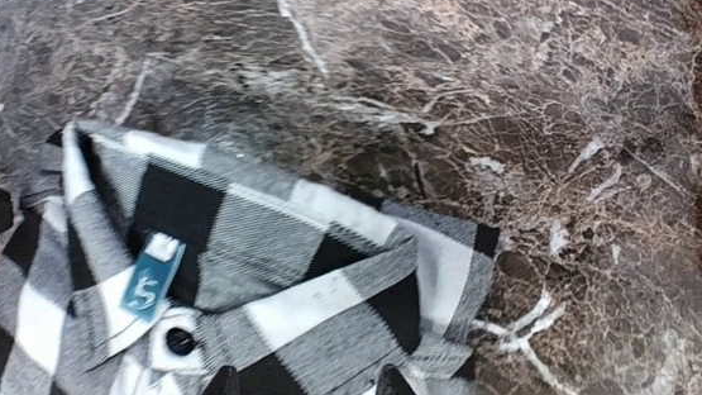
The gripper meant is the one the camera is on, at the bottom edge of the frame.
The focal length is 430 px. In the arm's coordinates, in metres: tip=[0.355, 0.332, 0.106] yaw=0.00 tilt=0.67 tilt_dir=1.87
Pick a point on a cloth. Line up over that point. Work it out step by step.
Cloth: at (307, 289)
Where the gripper would land: (343, 338)
Error right in the picture ≈ -0.013 m
Error up in the picture ≈ 0.017 m
Picture right, in the arm's axes = (cos(yaw), sin(yaw)) = (cos(0.00), sin(0.00)) = (1.000, 0.000)
Picture up, in the arm's axes = (-sin(yaw), cos(yaw)) = (0.000, 1.000)
Move = error right * picture right + error up * picture up = -0.013 * (1.000, 0.000) + 0.017 * (0.000, 1.000) = (-0.013, 0.017) m
New position = tip + move = (0.355, 0.332) + (-0.013, 0.017) = (0.342, 0.349) m
Distance to move = sqrt((-0.013)^2 + 0.017^2) = 0.021 m
Lined up before moving (within 0.02 m)? 0.021 >= 0.02, so no
